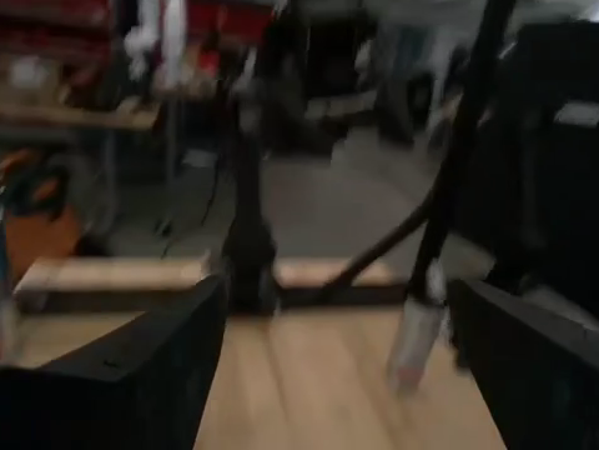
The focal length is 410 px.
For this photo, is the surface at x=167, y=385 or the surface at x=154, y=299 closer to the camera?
surface at x=167, y=385
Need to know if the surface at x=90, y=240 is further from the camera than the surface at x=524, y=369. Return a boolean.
True
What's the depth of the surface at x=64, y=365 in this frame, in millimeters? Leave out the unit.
61
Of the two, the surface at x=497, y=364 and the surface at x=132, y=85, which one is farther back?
surface at x=132, y=85
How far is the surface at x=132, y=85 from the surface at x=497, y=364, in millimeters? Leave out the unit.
2961
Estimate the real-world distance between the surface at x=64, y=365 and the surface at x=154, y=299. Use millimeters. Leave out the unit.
732
